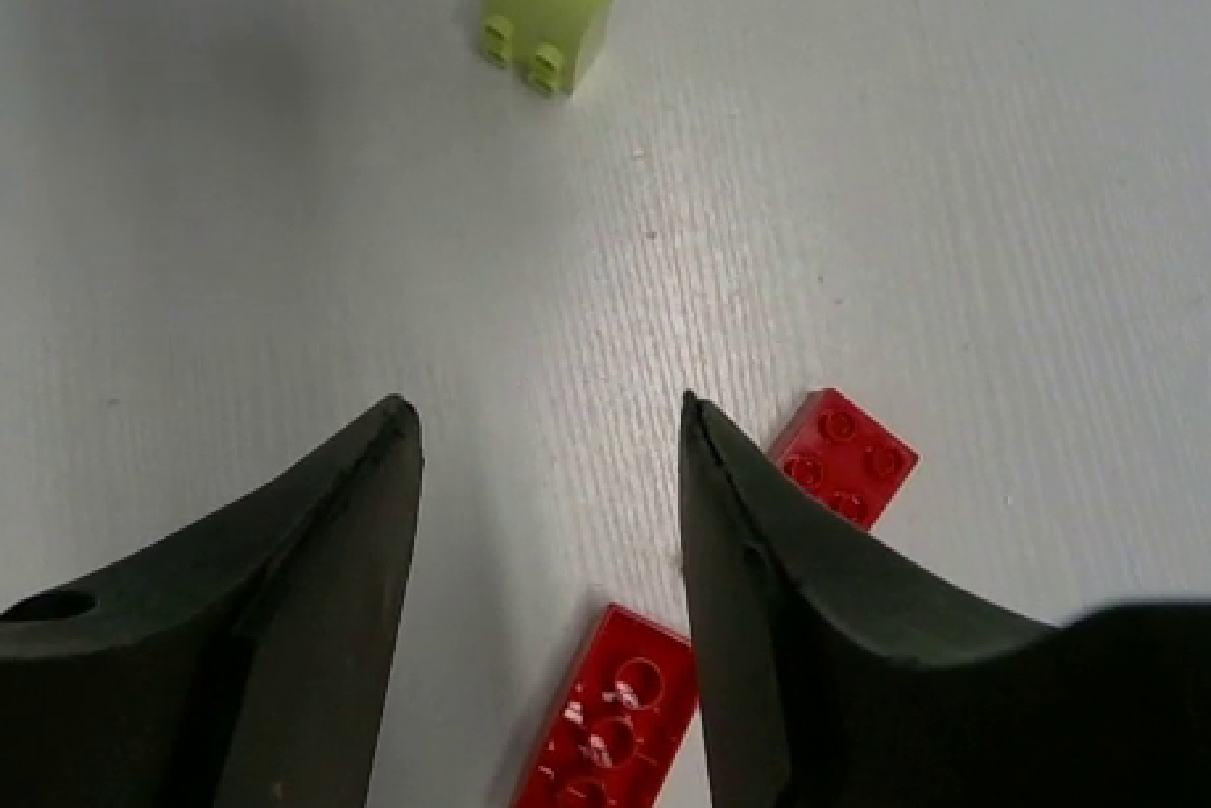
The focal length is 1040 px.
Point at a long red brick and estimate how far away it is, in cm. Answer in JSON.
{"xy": [602, 743], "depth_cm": 26.1}
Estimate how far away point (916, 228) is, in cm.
31.1
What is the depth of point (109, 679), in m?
0.055
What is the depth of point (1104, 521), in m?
0.301
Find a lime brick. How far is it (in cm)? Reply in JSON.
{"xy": [547, 3], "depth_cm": 27.3}
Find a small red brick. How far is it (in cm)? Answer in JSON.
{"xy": [845, 460], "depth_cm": 28.0}
